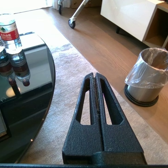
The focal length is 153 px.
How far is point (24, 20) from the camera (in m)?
1.678
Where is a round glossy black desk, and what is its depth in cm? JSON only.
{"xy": [34, 58], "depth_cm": 55.1}
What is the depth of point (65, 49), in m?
1.331
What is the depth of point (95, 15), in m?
1.873
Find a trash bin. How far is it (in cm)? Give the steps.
Pixel: (151, 76)
Edges: (136, 62), (164, 85)
Size in the image = √((164 - 136)² + (85 - 62)²) = 36 px
Real size ≈ 18.6 cm
Distance = focal length · real size / size in the image = 153 · 18.6 / 36 = 79.1 cm
